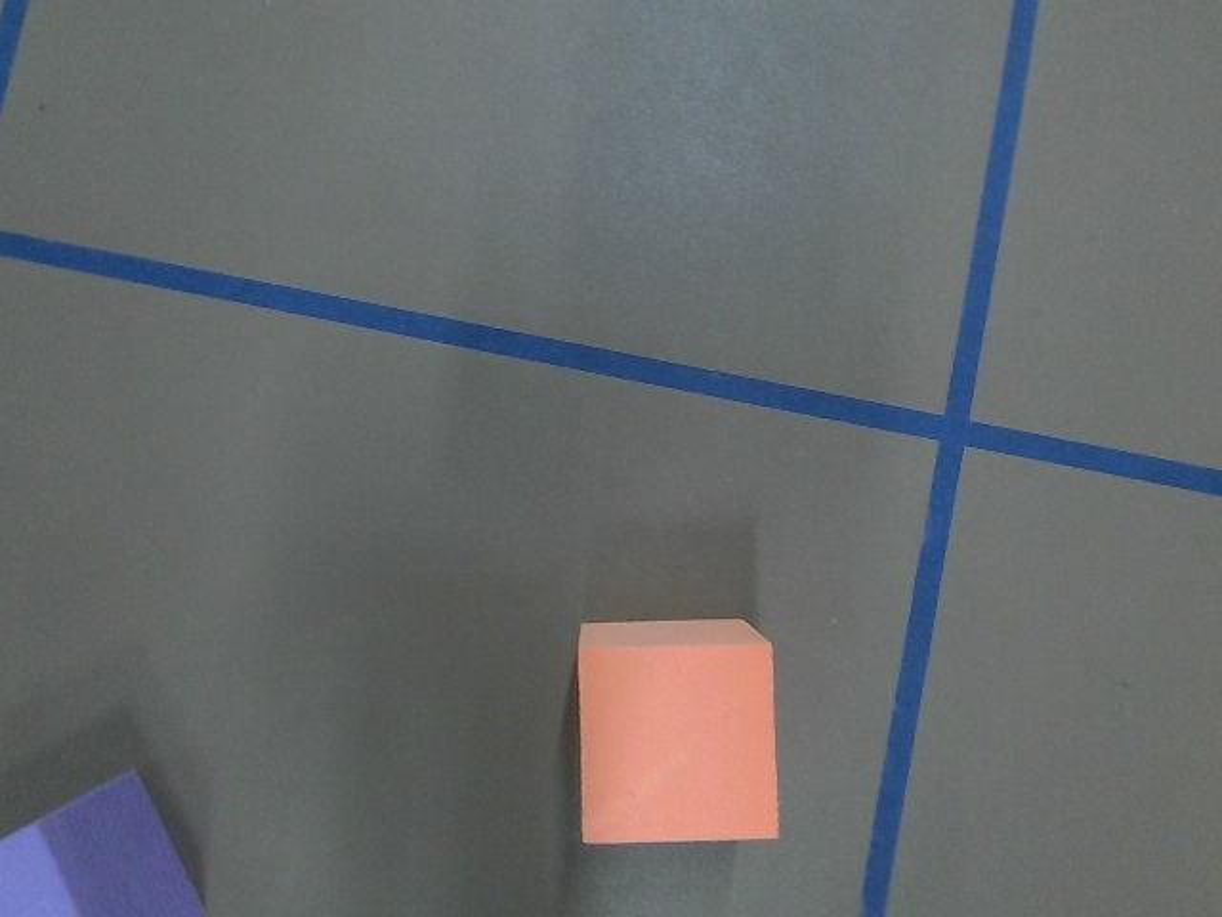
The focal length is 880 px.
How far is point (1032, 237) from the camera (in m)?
0.353
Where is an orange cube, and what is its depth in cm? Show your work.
Pixel: (676, 692)
Endpoints: (581, 733), (774, 728)
Apparent span = √((774 − 581)² + (733 − 728)²) = 193 px
Real span ≈ 6.1 cm
Distance = focal length × real span ÷ apparent span = 880 × 6.1 ÷ 193 = 27.8 cm
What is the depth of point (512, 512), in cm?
34.5
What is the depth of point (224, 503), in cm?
34.5
